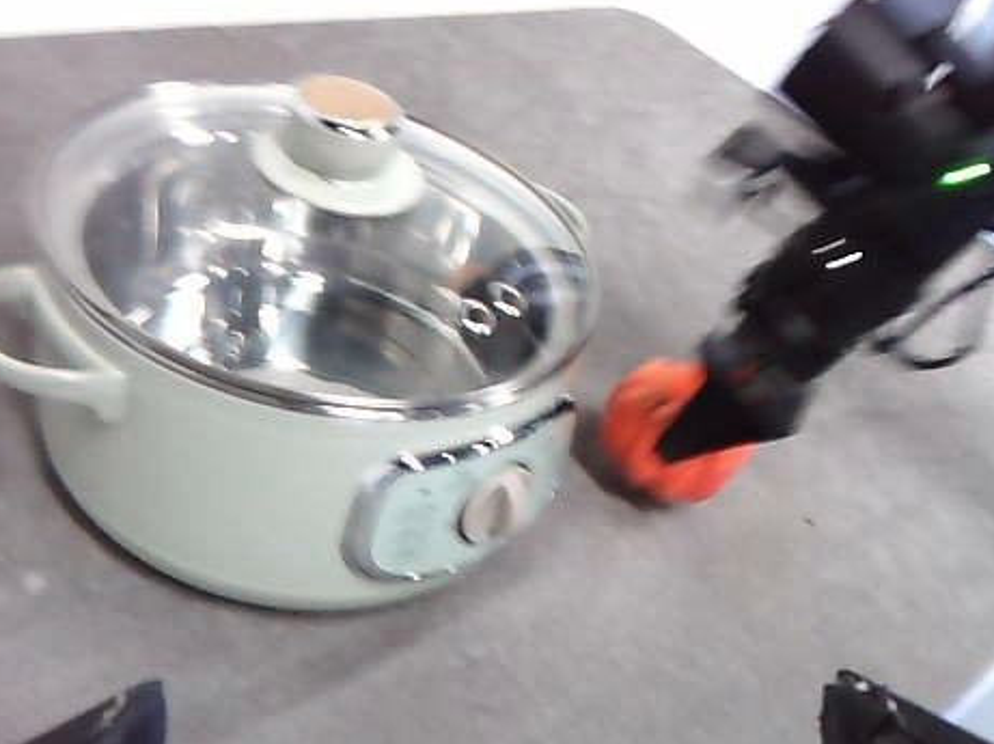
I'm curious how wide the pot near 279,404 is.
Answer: about 24.9 cm
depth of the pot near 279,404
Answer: about 34.5 cm
